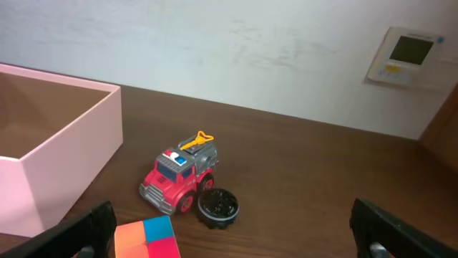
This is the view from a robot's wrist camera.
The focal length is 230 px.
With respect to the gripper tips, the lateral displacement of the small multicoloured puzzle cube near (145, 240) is 7 centimeters to the left.
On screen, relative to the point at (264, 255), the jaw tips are higher.
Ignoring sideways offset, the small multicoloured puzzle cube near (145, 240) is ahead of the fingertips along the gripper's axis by 7 centimeters.
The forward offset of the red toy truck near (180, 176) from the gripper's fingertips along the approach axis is 15 centimeters.
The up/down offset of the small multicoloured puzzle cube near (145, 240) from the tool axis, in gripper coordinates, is 10 centimeters down.
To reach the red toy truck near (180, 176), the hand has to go left.
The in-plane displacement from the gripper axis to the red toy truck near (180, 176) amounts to 5 centimeters to the left and 9 centimeters down.
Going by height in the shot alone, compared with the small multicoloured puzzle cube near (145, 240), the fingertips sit higher.
